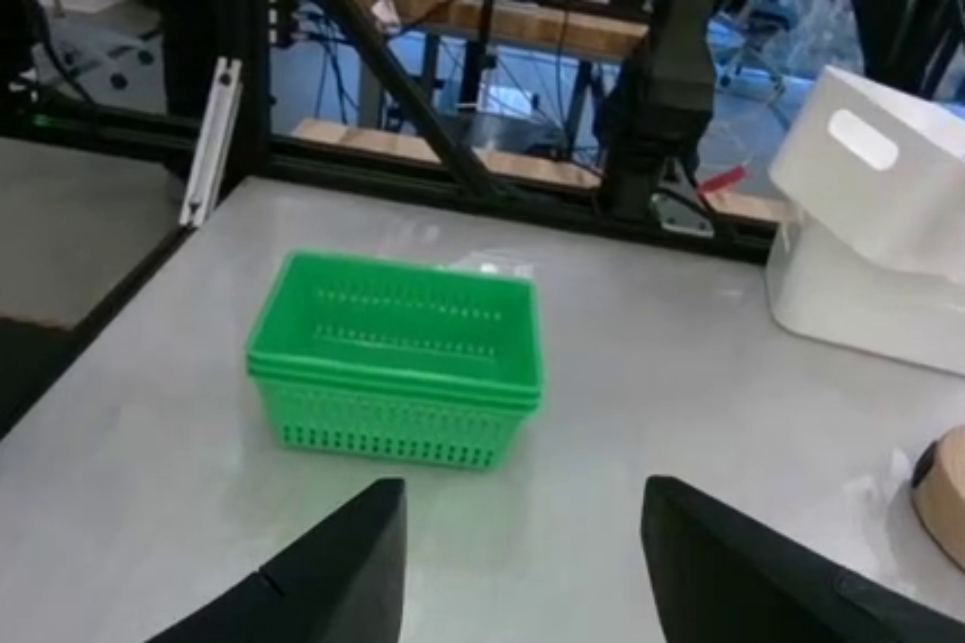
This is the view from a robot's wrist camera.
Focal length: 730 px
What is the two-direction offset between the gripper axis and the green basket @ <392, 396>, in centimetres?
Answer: The gripper should go 5.4 cm left and 7.4 cm down.
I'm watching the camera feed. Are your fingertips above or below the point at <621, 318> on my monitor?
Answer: In the image, the fingertips are below the point at <621, 318>.
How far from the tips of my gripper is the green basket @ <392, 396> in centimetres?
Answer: Something like 26.8 cm.
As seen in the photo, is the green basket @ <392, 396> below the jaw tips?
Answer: No.
